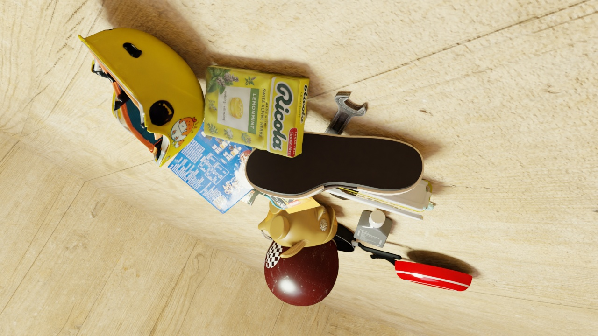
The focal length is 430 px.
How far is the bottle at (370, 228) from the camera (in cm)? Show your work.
Edges: (380, 210), (368, 243)
True span: about 8.9 cm
Span in pixels = sqrt((380 - 368)^2 + (243 - 210)^2) = 35 px
Depth = focal length * true span / span in pixels = 430 * 8.9 / 35 = 109.3 cm
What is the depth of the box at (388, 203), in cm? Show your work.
Edges: (327, 192), (429, 182)
True span: about 19.8 cm
Span in pixels = sqrt((429 - 327)^2 + (192 - 182)^2) = 102 px
Depth = focal length * true span / span in pixels = 430 * 19.8 / 102 = 83.5 cm
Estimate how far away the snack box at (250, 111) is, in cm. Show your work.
Edges: (204, 103), (305, 119)
True span: about 16.3 cm
Span in pixels = sqrt((305 - 204)^2 + (119 - 103)^2) = 102 px
Depth = focal length * true span / span in pixels = 430 * 16.3 / 102 = 68.7 cm
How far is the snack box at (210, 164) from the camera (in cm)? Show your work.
Edges: (192, 139), (251, 190)
True span: about 15.4 cm
Span in pixels = sqrt((251 - 192)^2 + (190 - 139)^2) = 78 px
Depth = focal length * true span / span in pixels = 430 * 15.4 / 78 = 84.9 cm
